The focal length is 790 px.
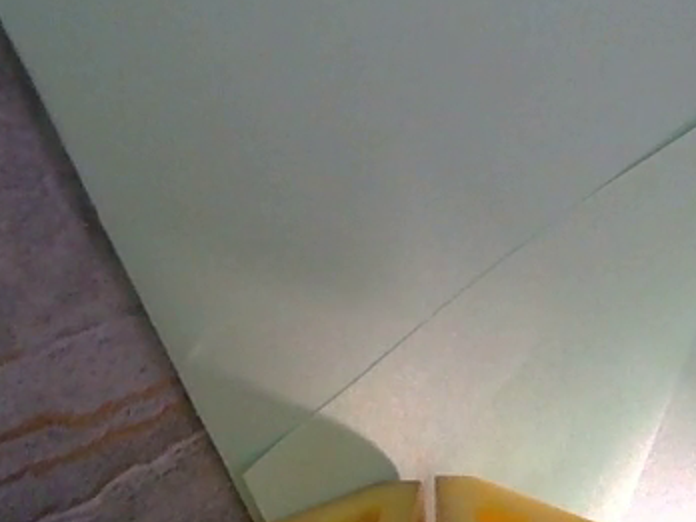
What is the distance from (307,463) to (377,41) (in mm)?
43

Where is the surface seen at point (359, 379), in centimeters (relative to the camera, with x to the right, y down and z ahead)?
(0.1, 1.2, 8.3)

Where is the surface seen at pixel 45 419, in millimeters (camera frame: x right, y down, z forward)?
(-25, 13, 67)

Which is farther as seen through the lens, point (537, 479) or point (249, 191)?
point (537, 479)

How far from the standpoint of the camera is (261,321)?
0.075 m

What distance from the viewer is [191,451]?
0.075 metres

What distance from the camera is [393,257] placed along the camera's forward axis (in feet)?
0.266

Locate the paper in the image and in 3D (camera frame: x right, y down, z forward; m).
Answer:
[421,105], at (0.007, -0.016, 0.077)

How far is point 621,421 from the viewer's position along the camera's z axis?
0.113m

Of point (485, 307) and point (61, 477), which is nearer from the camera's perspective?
point (61, 477)

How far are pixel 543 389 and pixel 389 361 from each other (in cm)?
2.7

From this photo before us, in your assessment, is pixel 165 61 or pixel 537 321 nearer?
pixel 165 61

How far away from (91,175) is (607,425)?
3.19 inches

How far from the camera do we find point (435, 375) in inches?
3.51

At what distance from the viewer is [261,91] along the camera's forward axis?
68 millimetres

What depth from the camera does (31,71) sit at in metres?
0.058

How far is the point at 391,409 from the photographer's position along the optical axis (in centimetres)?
8.7
